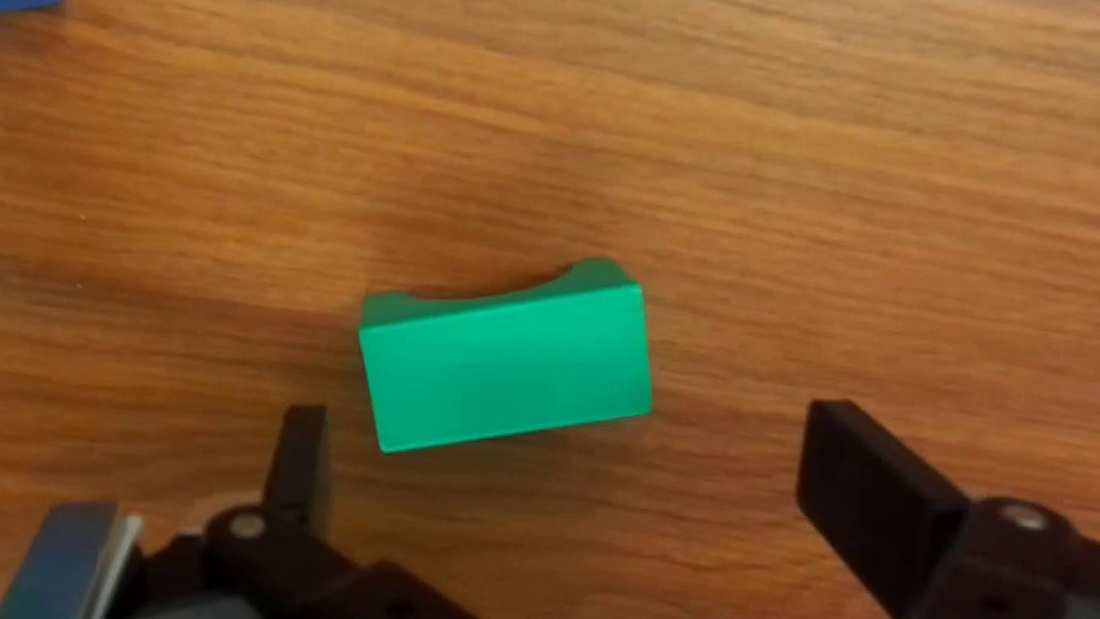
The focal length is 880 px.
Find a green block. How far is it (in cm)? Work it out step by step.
Location: (515, 362)
Endpoints: (367, 375), (643, 333)
Apparent size = √((643 − 367)² + (375 − 333)²) = 279 px
Physical size ≈ 5.9 cm
Distance = focal length × physical size / apparent size = 880 × 5.9 / 279 = 18.6 cm
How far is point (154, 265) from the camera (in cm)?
21.1
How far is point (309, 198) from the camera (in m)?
0.207
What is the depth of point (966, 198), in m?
0.207
